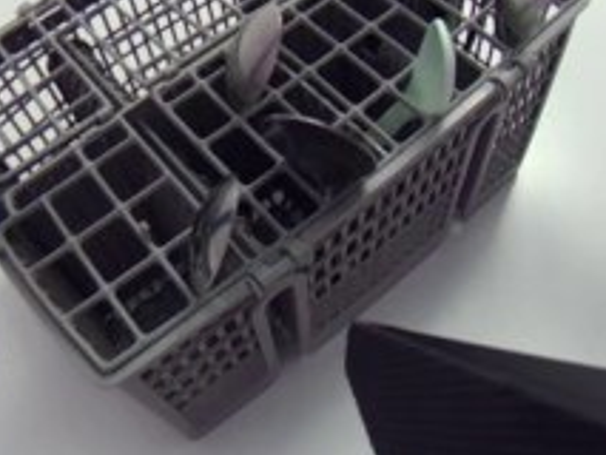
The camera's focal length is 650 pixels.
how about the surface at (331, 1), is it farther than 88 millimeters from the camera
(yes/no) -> Yes
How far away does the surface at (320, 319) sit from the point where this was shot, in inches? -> It's roughly 10.0 inches from the lens.
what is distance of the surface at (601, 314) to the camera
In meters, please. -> The depth is 0.284 meters.
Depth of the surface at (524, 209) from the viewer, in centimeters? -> It's 31.1 centimeters away.
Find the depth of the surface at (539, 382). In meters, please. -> The camera is 0.075 meters from the surface at (539, 382).
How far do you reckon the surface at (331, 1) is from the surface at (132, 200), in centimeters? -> 9.9 centimeters
